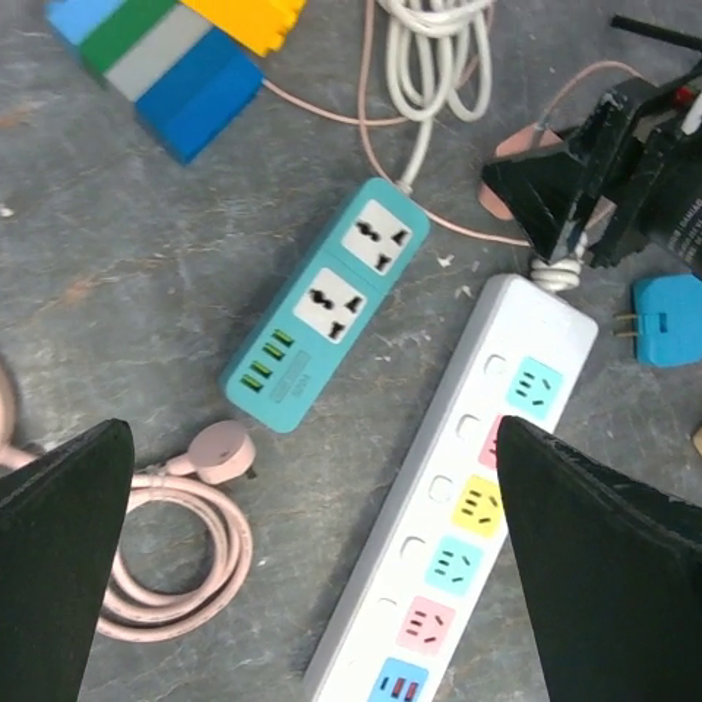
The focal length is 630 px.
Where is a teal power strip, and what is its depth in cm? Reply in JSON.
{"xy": [285, 361], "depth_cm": 36.5}
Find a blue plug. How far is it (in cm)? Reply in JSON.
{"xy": [669, 332], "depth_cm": 45.3}
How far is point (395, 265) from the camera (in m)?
0.380
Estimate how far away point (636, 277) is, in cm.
46.4
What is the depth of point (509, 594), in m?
0.451
